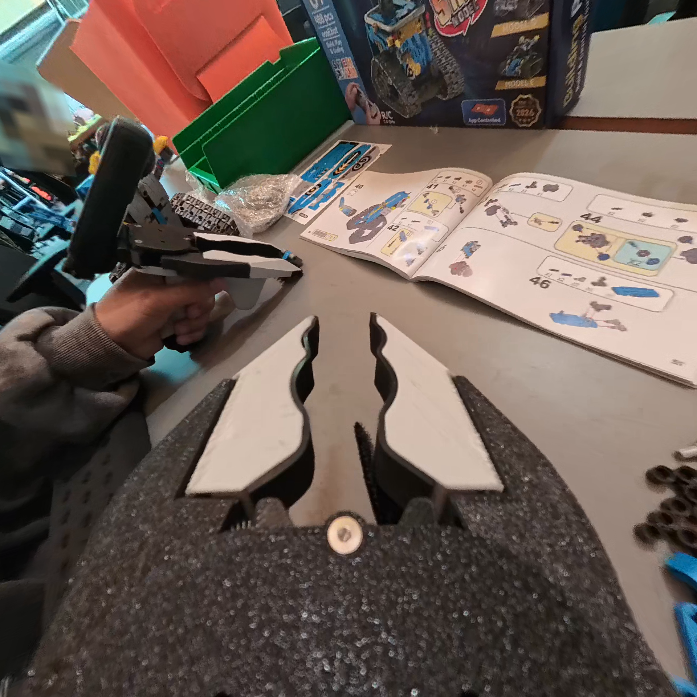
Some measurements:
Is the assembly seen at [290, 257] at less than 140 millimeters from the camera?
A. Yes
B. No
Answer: B
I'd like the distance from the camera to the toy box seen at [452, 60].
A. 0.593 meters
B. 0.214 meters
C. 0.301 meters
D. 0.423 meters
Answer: C
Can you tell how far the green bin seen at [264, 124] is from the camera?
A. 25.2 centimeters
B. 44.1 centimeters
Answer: B
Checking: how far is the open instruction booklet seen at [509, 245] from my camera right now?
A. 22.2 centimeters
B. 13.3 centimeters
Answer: A
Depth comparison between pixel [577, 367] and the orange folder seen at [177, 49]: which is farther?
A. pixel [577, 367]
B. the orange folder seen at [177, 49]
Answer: B
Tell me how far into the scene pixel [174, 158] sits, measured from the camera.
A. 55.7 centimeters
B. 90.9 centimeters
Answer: B
